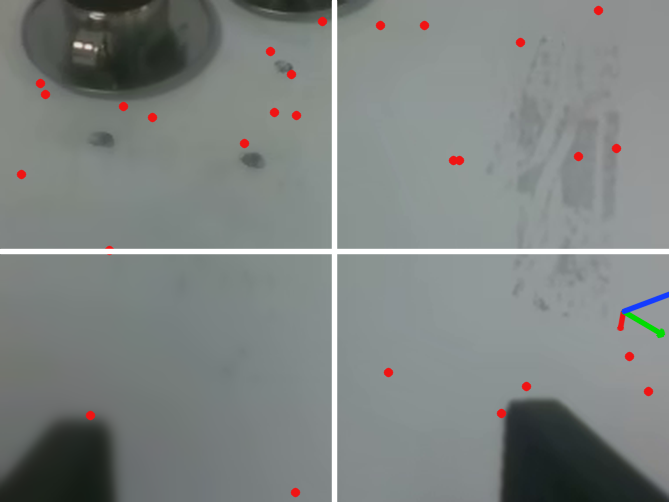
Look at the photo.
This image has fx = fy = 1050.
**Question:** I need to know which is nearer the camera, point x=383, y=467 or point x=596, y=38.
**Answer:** point x=383, y=467

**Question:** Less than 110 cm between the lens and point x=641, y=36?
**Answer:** yes

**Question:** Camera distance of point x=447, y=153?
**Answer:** 48.0 cm

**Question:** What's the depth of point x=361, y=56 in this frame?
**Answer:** 51.8 cm

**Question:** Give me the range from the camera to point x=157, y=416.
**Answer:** 39.1 cm

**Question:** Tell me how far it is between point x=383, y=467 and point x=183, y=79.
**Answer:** 21.3 cm

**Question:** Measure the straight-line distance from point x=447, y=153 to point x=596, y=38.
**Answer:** 11.4 cm

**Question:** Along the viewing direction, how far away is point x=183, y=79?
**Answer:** 49.7 cm

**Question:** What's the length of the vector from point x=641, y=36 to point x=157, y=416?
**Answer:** 31.2 cm

